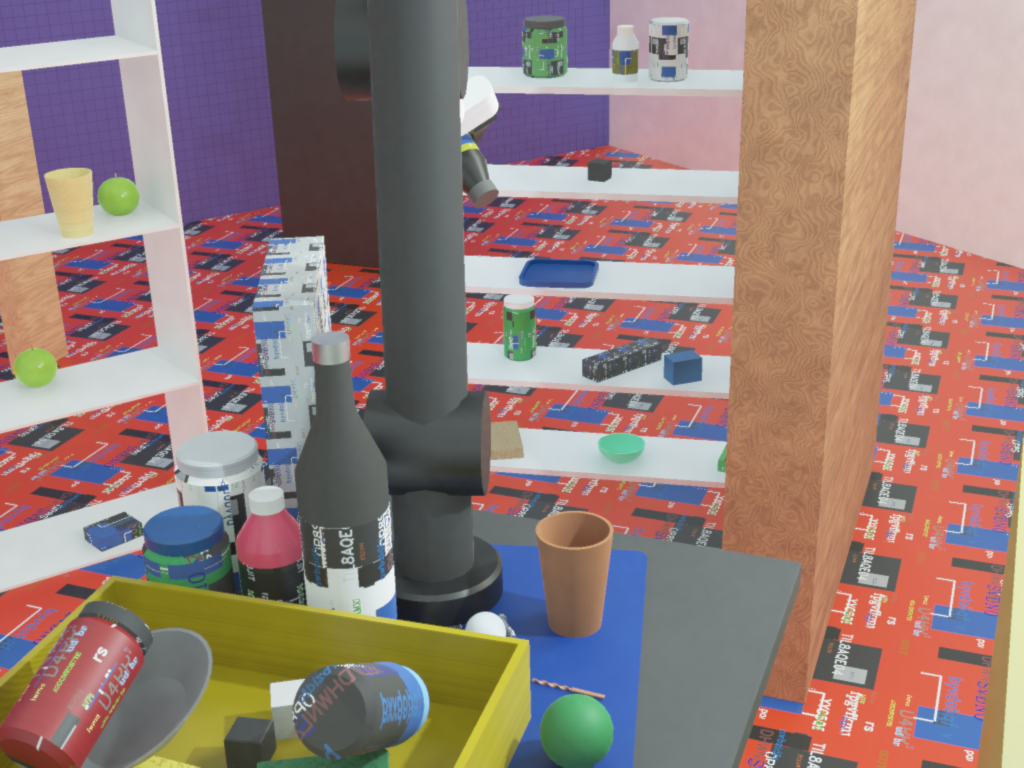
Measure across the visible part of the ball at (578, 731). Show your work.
Real size ≈ 5.5 cm
Opposite edges: (540, 731), (612, 731)
Apparent size = 612 − 540 = 72 px
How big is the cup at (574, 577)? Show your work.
Real size ≈ 11.2 cm
Opposite edges: (574, 511), (574, 637)
Apparent size = 637 − 511 = 126 px
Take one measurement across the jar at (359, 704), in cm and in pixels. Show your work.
Real size ≈ 6.1 cm
Opposite edges: (357, 664), (363, 753)
Apparent size = √((363 − 357)² + (753 − 664)²) = 89 px
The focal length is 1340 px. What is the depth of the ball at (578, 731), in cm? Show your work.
Depth = focal length × real size ÷ apparent size = 1340 × 5.5 ÷ 72 = 102.4 cm
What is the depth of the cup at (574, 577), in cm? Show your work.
Depth = focal length × real size ÷ apparent size = 1340 × 11.2 ÷ 126 = 119.1 cm
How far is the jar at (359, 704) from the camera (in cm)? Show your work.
Depth = focal length × real size ÷ apparent size = 1340 × 6.1 ÷ 89 = 91.8 cm
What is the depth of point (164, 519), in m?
1.185
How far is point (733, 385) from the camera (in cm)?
193.5
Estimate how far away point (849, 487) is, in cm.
237.5
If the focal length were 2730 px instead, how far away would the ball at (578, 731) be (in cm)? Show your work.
Depth = focal length × real size ÷ apparent size = 2730 × 5.5 ÷ 72 = 208.5 cm
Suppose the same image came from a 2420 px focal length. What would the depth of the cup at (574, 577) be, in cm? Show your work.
Depth = focal length × real size ÷ apparent size = 2420 × 11.2 ÷ 126 = 215.1 cm
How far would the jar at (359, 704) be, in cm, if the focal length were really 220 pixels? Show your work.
Depth = focal length × real size ÷ apparent size = 220 × 6.1 ÷ 89 = 15.1 cm
